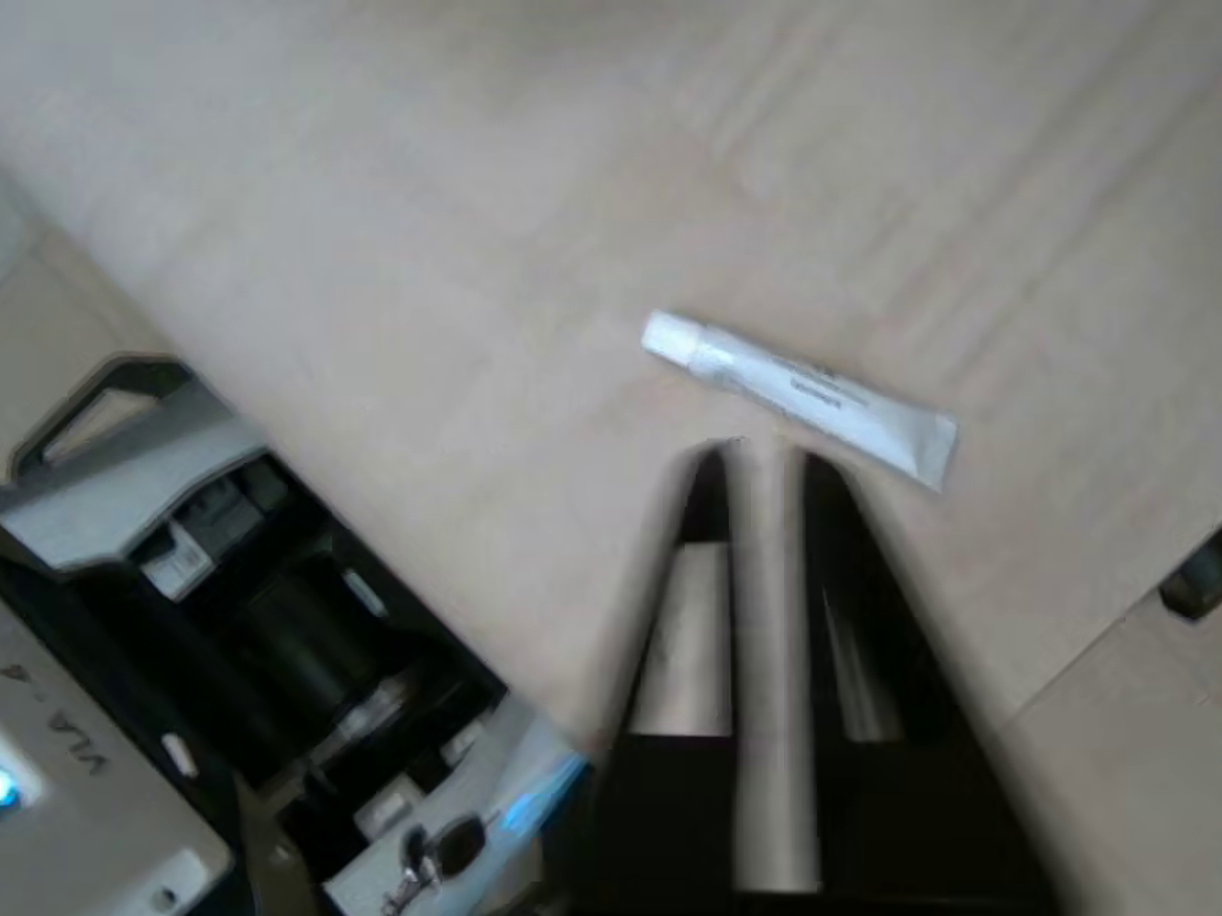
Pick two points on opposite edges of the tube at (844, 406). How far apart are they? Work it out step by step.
True size ~ 7.7 cm
Edge pixels: (652, 314), (951, 458)
Size in pixels = sqrt((951 - 652)**2 + (458 - 314)**2) = 332 px
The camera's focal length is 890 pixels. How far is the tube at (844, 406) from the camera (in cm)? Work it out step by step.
Depth = focal length * true size / size in pixels = 890 * 7.7 / 332 = 20.6 cm
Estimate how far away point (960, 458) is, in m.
0.207
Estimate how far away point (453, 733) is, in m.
0.849
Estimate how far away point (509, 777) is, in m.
0.753
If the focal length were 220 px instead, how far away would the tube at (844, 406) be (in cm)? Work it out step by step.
Depth = focal length * true size / size in pixels = 220 * 7.7 / 332 = 5.1 cm
